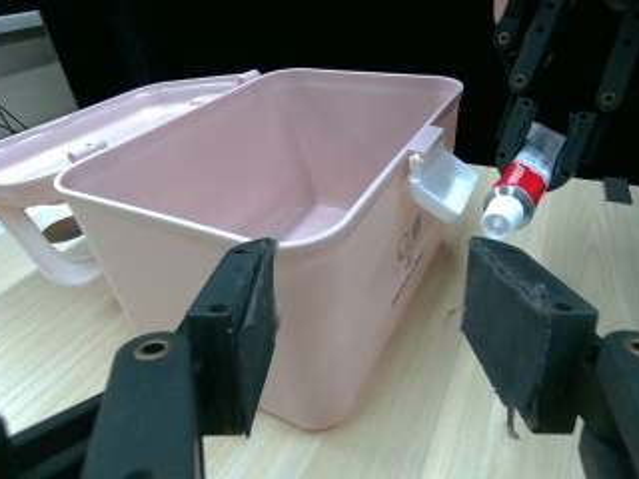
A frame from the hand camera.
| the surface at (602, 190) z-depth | 40 cm |
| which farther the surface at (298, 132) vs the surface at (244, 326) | the surface at (298, 132) |
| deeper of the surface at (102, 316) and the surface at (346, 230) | the surface at (102, 316) |
